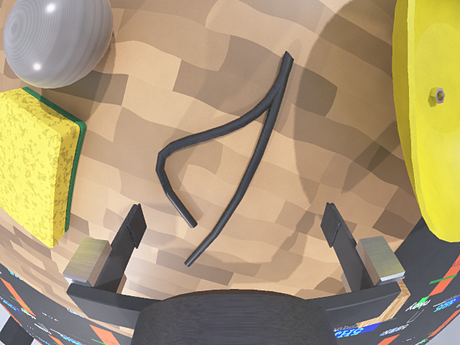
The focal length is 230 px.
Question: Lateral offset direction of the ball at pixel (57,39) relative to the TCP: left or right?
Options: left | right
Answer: left

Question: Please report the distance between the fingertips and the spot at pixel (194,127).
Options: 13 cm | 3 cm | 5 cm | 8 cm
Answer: 5 cm

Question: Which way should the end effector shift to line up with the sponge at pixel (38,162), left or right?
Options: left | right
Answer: left

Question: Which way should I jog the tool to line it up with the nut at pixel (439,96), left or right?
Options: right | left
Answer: right

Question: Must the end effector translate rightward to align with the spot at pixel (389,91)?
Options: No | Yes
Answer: Yes

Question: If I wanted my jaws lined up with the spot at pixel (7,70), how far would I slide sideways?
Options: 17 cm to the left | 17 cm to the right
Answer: 17 cm to the left

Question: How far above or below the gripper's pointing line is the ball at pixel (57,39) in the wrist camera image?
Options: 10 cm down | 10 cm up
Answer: 10 cm up

